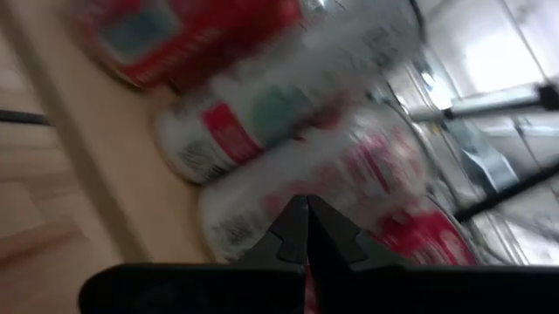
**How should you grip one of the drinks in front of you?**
Close your gripper gently around its middle so the thin sides don't get dented.

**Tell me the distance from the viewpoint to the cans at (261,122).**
Depth: 15.5 centimeters.

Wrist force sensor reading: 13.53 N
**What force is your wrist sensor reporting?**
My wrist sensor is reporting 13.53 N.

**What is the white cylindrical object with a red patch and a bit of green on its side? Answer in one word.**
Can

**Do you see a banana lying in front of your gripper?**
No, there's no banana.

